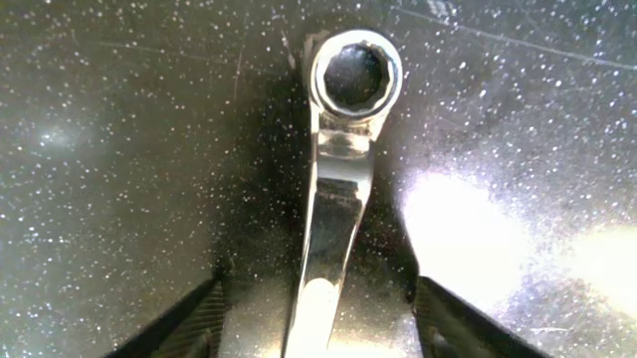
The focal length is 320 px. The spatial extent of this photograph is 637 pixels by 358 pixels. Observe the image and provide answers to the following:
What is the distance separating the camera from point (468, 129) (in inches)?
3.48

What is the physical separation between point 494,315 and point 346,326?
0.154 ft

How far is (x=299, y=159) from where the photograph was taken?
0.292 feet

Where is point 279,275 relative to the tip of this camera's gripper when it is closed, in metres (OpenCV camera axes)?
(-0.010, -0.007, 0.001)

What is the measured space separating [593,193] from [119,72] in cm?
13.5

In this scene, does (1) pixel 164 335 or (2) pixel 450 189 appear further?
(2) pixel 450 189

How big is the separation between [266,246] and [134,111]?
0.169ft

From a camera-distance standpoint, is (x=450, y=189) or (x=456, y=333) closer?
(x=456, y=333)

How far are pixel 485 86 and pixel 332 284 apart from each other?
67 millimetres

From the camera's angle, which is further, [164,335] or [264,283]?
[264,283]

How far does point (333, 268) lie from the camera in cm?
8.5

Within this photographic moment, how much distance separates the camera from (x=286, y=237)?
94 millimetres

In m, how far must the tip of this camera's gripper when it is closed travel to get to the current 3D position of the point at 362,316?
0.018

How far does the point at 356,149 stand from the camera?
0.082 m

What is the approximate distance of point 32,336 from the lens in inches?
4.02

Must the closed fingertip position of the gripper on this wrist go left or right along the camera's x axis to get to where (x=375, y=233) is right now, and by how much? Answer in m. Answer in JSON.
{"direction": "right", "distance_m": 0.019}

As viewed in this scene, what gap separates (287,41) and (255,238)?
55 millimetres

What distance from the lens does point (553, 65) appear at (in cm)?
8.5

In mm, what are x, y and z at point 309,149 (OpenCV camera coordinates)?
(-1, -8, 88)

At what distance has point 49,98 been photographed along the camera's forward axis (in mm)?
84

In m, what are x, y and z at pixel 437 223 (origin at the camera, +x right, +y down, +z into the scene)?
(0.037, 0.013, 0.094)

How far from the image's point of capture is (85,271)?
0.097 m

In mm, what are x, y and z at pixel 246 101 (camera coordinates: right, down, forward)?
(-17, -21, 85)

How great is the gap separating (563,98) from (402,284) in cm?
6.9
